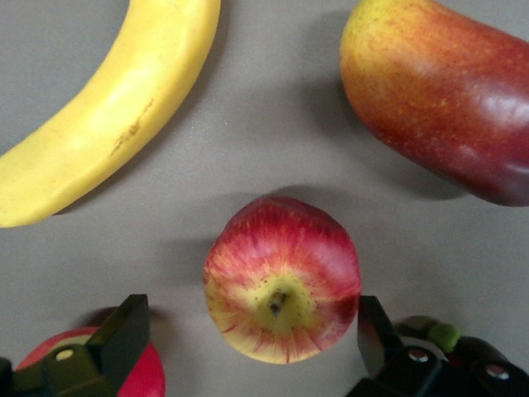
> In a horizontally flipped copy of this photo, which side of the apple would the banana be on: left or right?
Right
> Taking error as where the robot ended minus where it should be, in image x increasing rightward: if it should be at the banana but ended at the apple, is the error positive or negative?
Positive
> If a scanner read this picture from top to bottom, which of the apple or the oblong fruit at (456, 95) would get scanned first?
The oblong fruit
